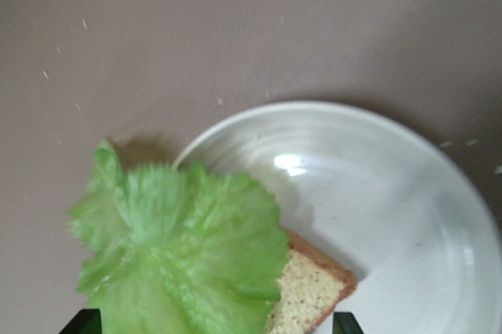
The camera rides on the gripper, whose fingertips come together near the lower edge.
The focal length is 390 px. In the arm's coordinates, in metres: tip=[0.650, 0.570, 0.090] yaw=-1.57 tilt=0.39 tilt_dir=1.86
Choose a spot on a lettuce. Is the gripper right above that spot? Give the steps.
Lettuce: at (180, 276)
Going straight down, the gripper lands at: (263, 264)
Error right in the image ~ -0.039 m
Error up in the image ~ -0.003 m
Image right, in the arm's axes = (cos(yaw), sin(yaw)) = (cos(-1.57), sin(-1.57)) = (0.001, -1.000)
Image up, in the arm's axes = (-sin(yaw), cos(yaw)) = (1.000, 0.001)
Move = error right * image right + error up * image up = -0.039 * (0.001, -1.000) + (-0.003) * (1.000, 0.001) = (-0.003, 0.039) m
New position = tip + move = (0.650, 0.570) + (-0.003, 0.039) = (0.647, 0.609) m
Distance to move = sqrt((-0.003)**2 + 0.039**2) = 0.039 m
Lined up (within 0.02 m)? 0.039 >= 0.02, so no
